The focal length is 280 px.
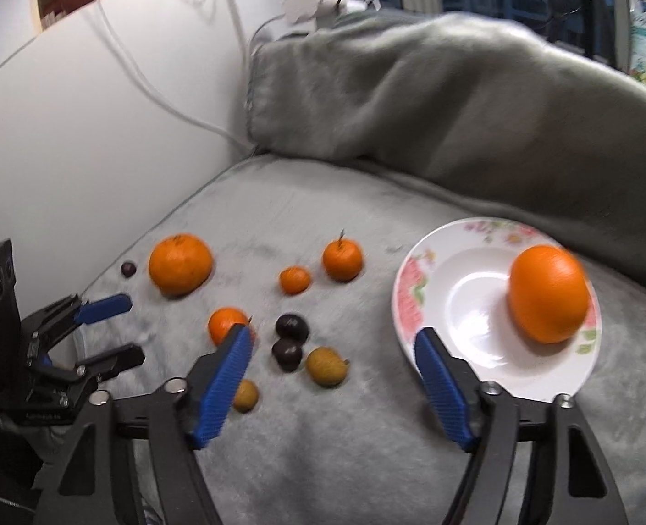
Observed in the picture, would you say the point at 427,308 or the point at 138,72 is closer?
the point at 427,308

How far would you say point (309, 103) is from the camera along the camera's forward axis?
1.135 feet

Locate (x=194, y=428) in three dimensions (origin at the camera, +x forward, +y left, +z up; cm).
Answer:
(5.8, 3.4, -4.3)

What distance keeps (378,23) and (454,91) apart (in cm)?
11.2

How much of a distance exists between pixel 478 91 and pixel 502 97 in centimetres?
2.6

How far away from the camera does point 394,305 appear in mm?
190

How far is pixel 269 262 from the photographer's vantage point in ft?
0.944

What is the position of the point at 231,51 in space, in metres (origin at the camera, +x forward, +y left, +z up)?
(0.356, 0.155, 0.351)

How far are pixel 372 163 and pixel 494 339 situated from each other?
26.8 centimetres

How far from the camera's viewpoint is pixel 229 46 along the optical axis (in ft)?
1.140

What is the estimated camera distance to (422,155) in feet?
0.995

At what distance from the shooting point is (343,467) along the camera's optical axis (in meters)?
0.145

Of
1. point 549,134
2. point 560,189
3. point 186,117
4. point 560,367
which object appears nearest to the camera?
point 560,367

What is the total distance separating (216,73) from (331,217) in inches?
12.56

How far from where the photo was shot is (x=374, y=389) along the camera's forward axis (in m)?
0.181

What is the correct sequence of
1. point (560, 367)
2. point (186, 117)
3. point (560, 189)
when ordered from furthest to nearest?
point (186, 117) → point (560, 189) → point (560, 367)

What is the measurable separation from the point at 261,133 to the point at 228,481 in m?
0.438

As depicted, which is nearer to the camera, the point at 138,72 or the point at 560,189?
the point at 560,189

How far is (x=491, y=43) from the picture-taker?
159 mm

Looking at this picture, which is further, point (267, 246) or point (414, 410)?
point (267, 246)

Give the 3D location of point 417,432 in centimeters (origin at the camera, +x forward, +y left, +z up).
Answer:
(15.2, -6.1, -11.1)

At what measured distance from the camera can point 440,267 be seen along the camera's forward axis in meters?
0.221
